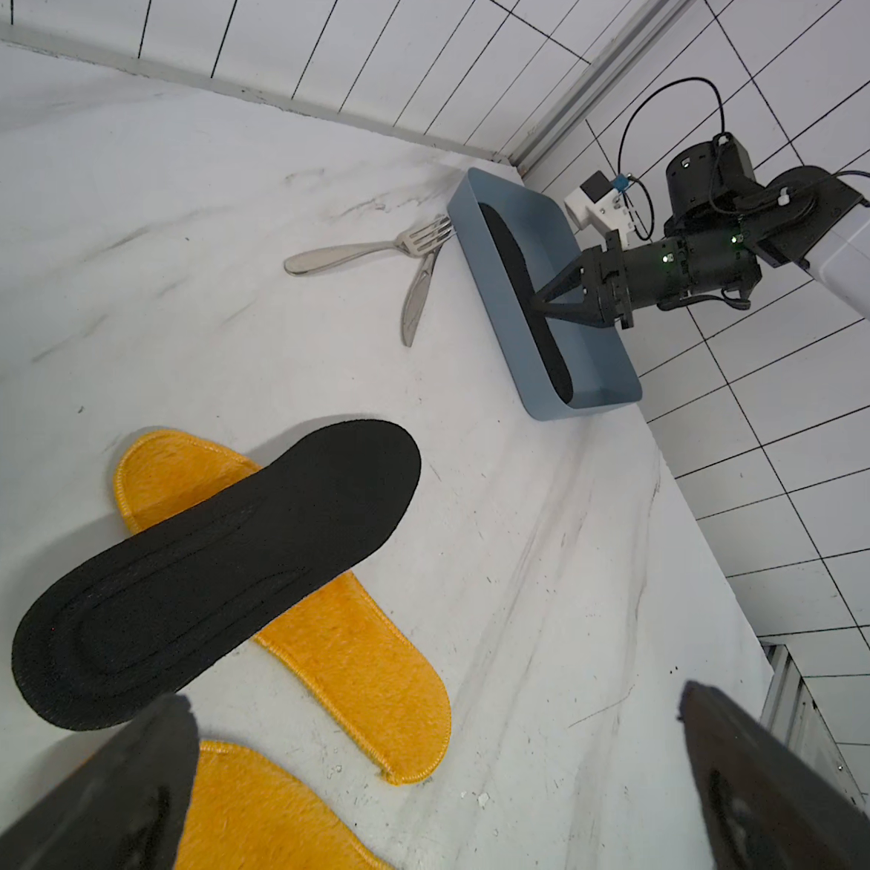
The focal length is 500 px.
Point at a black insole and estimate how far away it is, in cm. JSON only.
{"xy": [121, 633], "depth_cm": 21.6}
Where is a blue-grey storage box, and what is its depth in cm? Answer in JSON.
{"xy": [591, 348], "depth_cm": 59.7}
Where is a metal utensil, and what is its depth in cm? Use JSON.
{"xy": [418, 240], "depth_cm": 48.4}
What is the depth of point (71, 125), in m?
0.304
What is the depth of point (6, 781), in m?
0.189
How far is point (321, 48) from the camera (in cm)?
44.7
